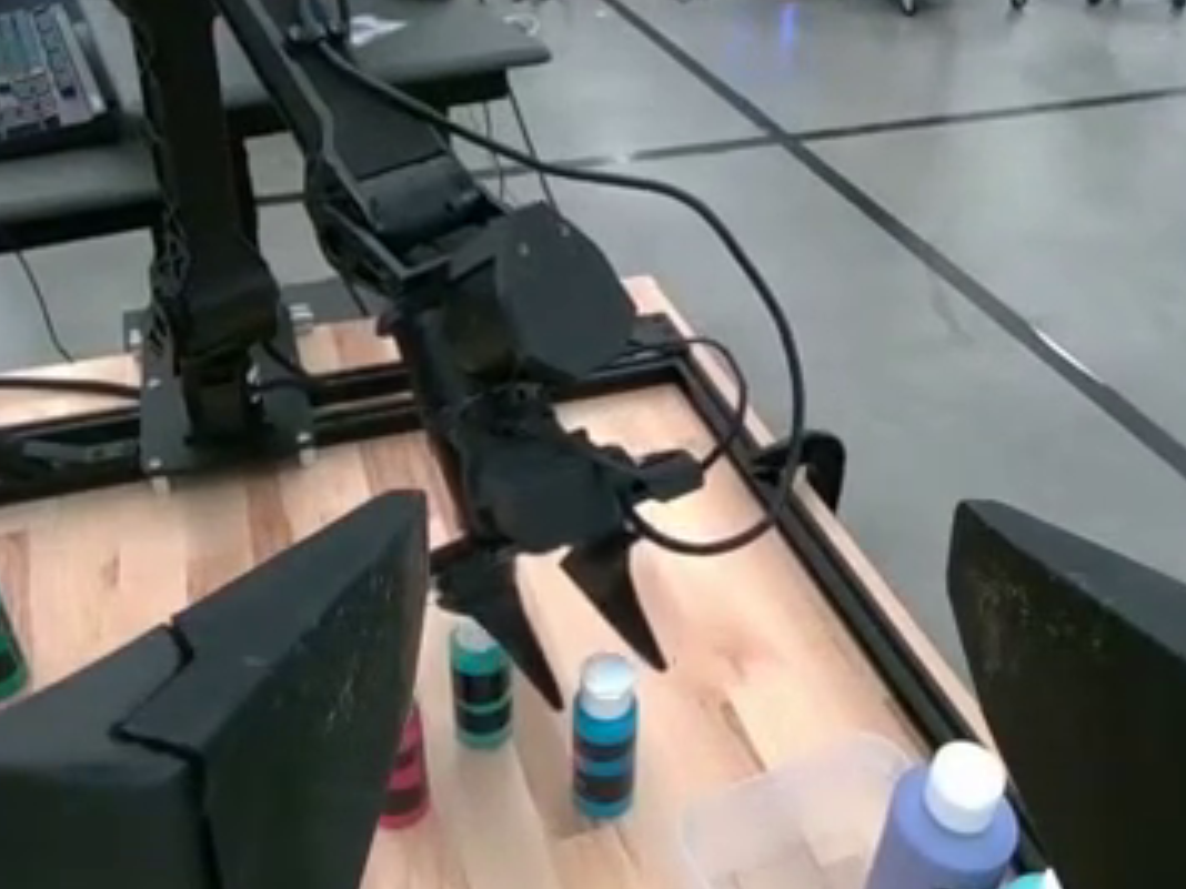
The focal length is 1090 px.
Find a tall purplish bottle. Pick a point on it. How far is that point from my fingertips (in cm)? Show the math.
Where the fingertips would meet: at (699, 539), depth ≈ 10.9 cm
Tall purplish bottle: at (951, 834), depth ≈ 42.0 cm
Forward = object depth - fingertip depth = 42.0 - 10.9 = 31.1 cm
Right of the fingertips ≈ 12.9 cm
Down from the fingertips ≈ 16.8 cm
Straight-line distance = √(forward² + right² + down²) = √(31.1² + 12.9² + 16.8²) = 37.6 cm
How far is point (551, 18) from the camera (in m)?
4.66
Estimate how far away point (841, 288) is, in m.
2.82
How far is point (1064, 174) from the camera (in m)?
3.42
